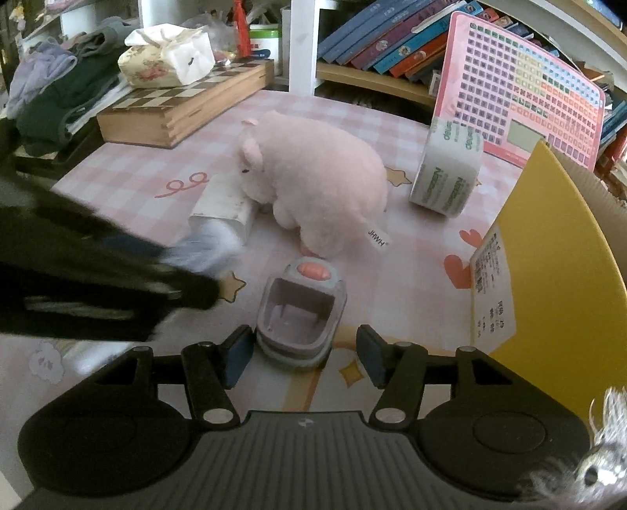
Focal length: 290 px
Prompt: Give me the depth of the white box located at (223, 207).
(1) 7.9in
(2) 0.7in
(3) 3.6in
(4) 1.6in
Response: 1

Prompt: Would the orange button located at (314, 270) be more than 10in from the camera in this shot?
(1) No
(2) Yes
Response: 1

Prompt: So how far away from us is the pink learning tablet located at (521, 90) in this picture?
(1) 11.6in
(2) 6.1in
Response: 1

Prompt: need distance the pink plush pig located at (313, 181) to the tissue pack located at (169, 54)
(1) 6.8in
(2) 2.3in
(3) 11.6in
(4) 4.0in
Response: 3

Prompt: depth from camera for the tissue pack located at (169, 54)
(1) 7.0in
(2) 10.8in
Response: 2

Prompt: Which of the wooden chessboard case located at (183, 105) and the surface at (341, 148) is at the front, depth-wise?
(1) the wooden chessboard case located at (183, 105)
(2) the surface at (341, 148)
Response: 2

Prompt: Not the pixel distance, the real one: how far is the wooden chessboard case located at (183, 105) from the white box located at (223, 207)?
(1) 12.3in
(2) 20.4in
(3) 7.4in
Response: 3

